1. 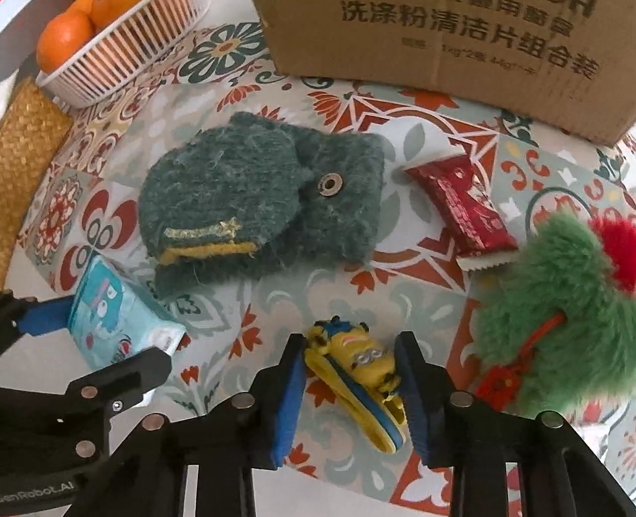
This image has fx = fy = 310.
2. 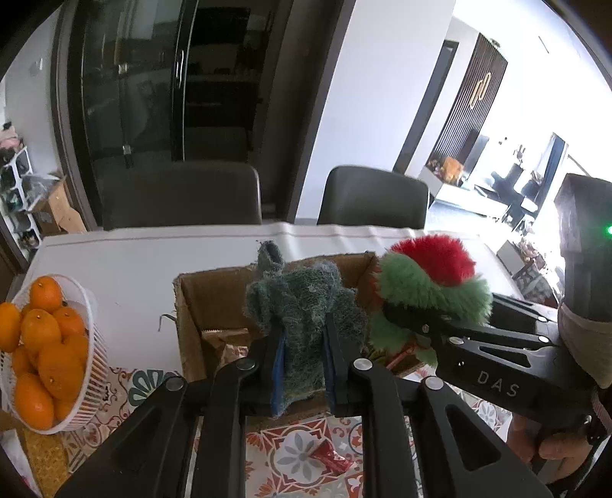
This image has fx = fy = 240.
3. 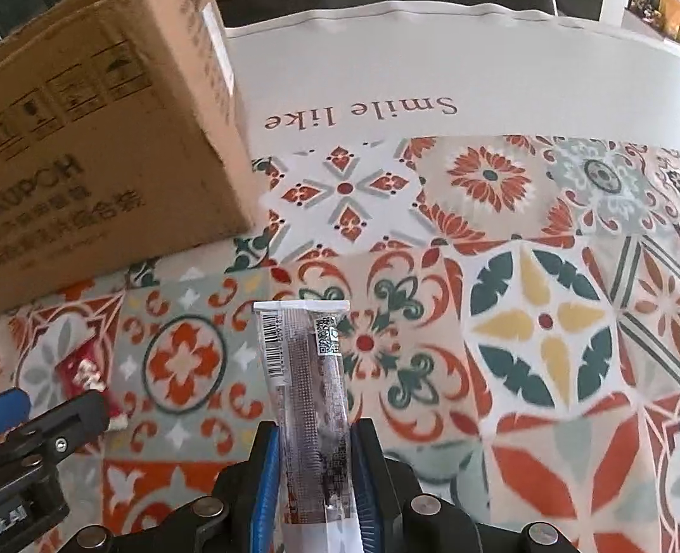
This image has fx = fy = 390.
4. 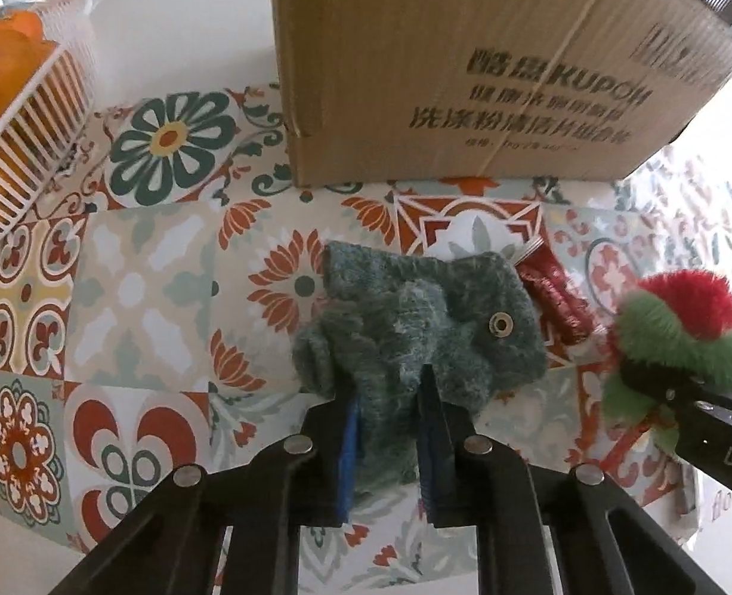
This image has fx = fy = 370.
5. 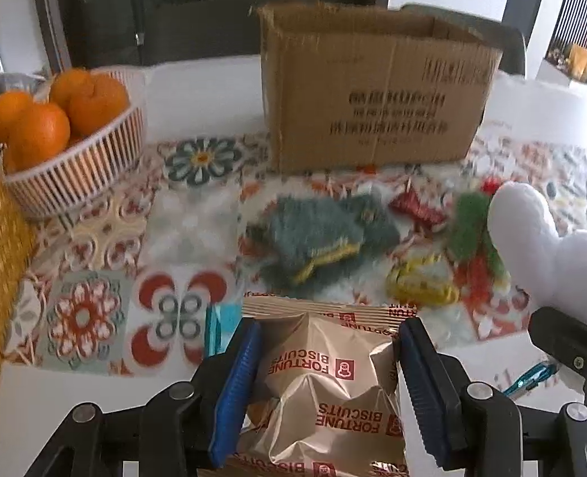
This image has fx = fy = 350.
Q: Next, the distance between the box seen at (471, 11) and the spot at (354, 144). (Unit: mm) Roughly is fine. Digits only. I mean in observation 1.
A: 88
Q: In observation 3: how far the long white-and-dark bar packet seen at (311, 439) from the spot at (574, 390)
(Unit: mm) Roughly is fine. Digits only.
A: 128
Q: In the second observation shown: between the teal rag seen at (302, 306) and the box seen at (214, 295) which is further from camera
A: box
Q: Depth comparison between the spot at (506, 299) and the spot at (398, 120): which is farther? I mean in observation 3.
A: spot at (398, 120)
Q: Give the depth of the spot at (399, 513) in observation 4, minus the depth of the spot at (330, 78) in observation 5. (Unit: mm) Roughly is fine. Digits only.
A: -131
